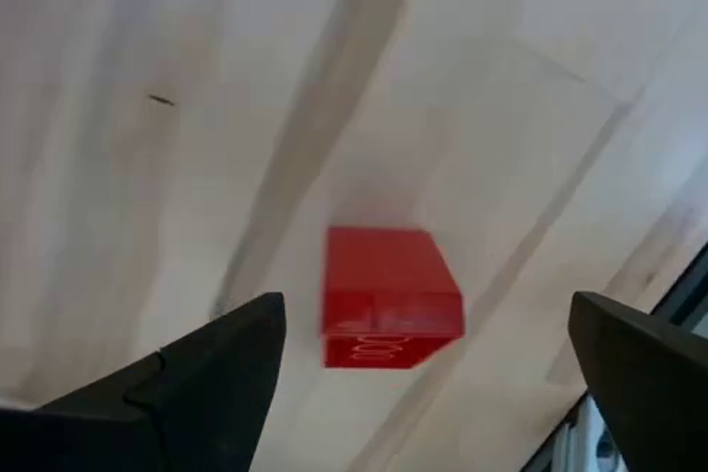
### Sideways move to line up with the red brick, please.
11 mm left

### Compute the depth of the red brick in camera coordinates.
A: 52 mm B: 106 mm C: 12 mm D: 25 mm
B

